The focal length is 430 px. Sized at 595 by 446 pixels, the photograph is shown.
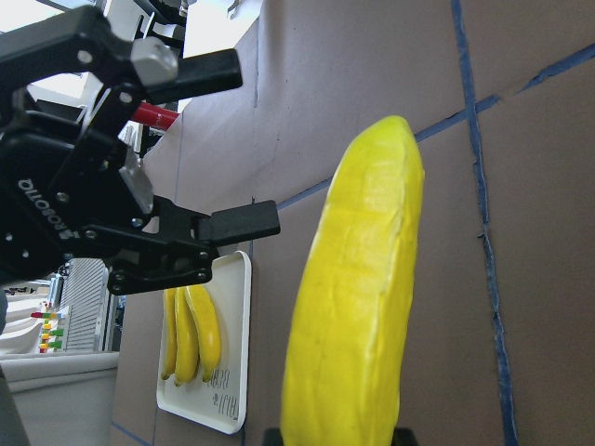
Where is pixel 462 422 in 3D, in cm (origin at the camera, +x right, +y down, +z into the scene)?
(12.7, 15.6, 33.2)

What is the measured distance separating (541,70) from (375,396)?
1.044ft

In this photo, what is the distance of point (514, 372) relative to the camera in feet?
1.00

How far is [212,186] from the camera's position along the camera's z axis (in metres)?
0.86

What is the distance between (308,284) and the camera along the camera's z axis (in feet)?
0.41

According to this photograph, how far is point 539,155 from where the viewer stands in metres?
0.32

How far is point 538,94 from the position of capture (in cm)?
32.5

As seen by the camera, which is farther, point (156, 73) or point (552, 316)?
point (552, 316)

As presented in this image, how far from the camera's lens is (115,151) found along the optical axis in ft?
0.72

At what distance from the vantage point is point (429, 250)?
1.270 feet

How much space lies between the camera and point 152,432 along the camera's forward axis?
2.991 ft

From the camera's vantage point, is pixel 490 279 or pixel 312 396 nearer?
pixel 312 396

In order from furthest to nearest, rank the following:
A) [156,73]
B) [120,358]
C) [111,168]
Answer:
[120,358]
[111,168]
[156,73]

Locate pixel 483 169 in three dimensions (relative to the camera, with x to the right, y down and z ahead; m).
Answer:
(0.152, -0.043, 0.354)

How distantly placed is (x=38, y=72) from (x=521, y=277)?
0.32 metres

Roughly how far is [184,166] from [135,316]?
0.45m

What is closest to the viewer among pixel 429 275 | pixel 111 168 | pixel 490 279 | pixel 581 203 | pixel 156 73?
pixel 156 73

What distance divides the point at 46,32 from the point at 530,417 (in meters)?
0.36

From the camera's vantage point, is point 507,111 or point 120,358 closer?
point 507,111

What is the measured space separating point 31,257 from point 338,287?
0.20 m

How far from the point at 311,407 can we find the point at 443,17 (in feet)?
1.37

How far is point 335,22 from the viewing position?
0.58 metres

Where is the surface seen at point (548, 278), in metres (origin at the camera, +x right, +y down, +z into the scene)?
(0.173, 0.039, 0.298)
